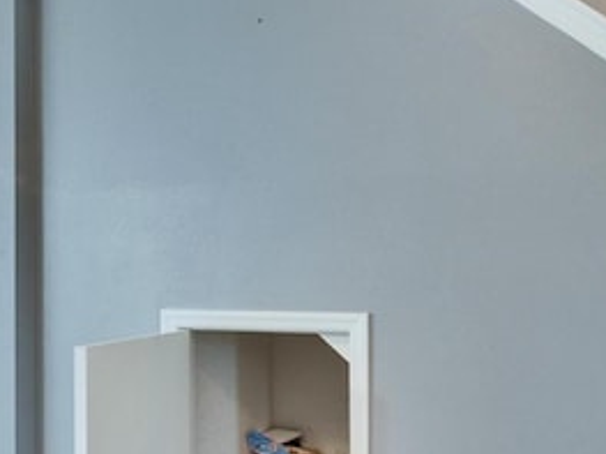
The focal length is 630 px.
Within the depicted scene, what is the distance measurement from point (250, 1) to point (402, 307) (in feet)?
3.91

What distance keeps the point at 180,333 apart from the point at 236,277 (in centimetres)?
29

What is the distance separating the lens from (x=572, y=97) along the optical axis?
187 centimetres

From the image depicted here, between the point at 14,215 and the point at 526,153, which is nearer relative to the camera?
the point at 526,153

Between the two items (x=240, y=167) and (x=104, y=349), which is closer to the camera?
(x=104, y=349)

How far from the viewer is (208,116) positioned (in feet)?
7.54

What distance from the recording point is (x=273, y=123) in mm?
2203

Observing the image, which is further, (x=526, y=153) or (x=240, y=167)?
(x=240, y=167)

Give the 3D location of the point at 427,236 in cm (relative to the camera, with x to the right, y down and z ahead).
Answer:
(39, 4, 197)

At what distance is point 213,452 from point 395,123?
1.55m

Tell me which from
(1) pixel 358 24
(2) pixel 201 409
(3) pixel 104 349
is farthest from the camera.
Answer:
(2) pixel 201 409

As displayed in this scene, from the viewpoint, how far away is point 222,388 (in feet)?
8.91

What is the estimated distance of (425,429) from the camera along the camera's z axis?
1.92 m

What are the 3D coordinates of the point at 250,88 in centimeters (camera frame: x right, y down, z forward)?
(-19, -47, 224)

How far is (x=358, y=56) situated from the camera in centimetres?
211

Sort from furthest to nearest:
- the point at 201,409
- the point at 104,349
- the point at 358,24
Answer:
the point at 201,409 → the point at 358,24 → the point at 104,349

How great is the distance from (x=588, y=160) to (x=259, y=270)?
1.08 metres

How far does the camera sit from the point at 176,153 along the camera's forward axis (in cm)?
233

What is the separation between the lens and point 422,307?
1.96 meters

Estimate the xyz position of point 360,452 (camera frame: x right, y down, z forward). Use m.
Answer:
(0.18, 0.73, 1.97)

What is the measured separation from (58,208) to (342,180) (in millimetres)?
1176

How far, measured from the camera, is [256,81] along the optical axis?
224cm

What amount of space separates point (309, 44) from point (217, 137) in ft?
1.47
